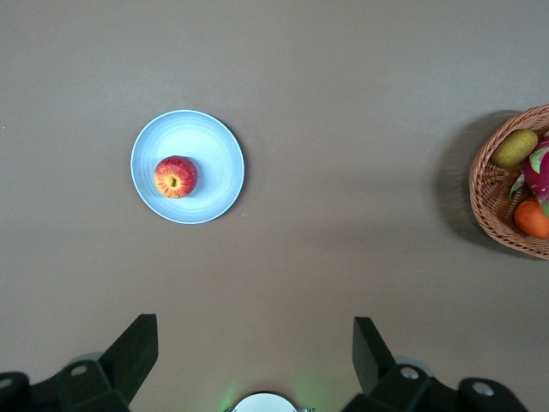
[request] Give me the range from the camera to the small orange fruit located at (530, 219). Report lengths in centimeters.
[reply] 55.4 cm
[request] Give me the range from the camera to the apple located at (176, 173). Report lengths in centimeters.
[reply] 53.8 cm
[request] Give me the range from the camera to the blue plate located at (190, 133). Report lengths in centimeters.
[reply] 58.2 cm
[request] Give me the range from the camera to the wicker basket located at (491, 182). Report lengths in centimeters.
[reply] 59.1 cm
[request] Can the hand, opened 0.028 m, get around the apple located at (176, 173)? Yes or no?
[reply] no
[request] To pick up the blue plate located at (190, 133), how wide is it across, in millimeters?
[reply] 198 mm
